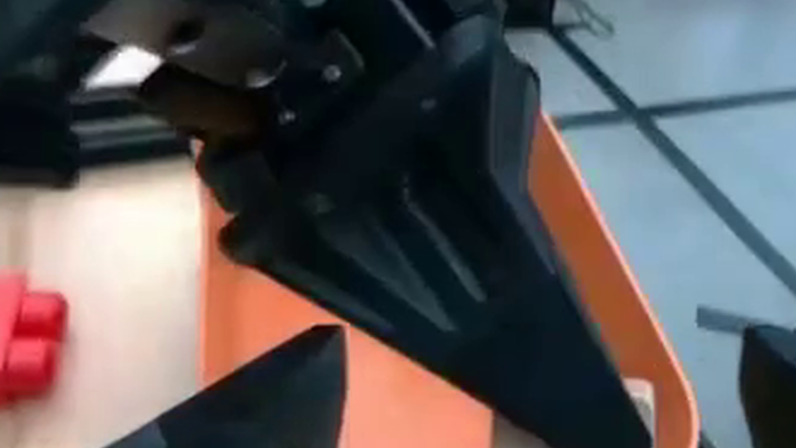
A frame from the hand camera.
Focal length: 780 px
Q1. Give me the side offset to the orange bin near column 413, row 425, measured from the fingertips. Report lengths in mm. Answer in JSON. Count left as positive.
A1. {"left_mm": 41}

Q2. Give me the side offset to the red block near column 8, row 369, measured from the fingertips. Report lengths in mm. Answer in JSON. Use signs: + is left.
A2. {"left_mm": 230}

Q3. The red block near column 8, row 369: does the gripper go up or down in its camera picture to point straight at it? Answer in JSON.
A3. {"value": "down"}

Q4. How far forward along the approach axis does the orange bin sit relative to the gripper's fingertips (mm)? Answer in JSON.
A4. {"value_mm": 242}

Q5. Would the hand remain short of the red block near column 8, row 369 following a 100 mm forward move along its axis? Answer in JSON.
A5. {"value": true}

